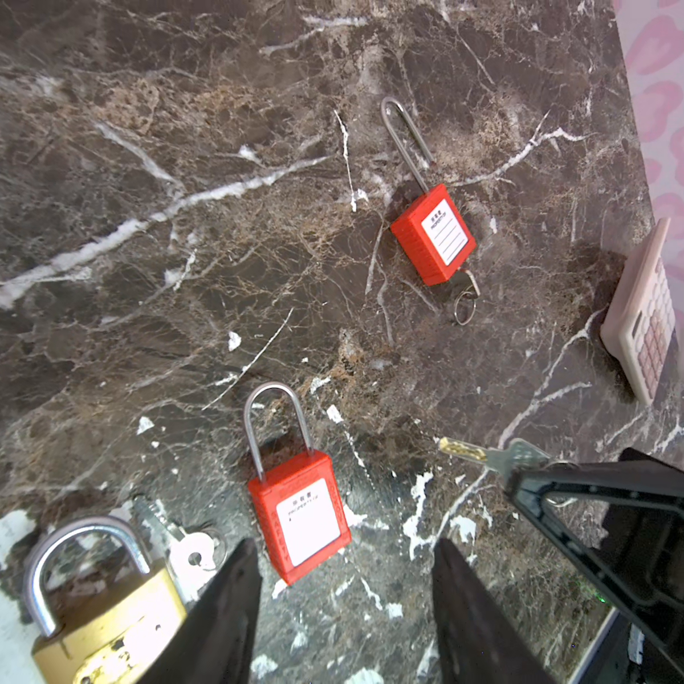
Listing them left to right as the camera sees them, which should I name first, the red padlock at (x=295, y=492) or the brass padlock at (x=113, y=637)? Answer in JSON. -> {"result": "the brass padlock"}
If image x increased to the left instead, would the x of the brass padlock at (x=113, y=637) minus the x of the red padlock at (x=295, y=492) be negative or positive? Answer in JSON. -> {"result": "positive"}
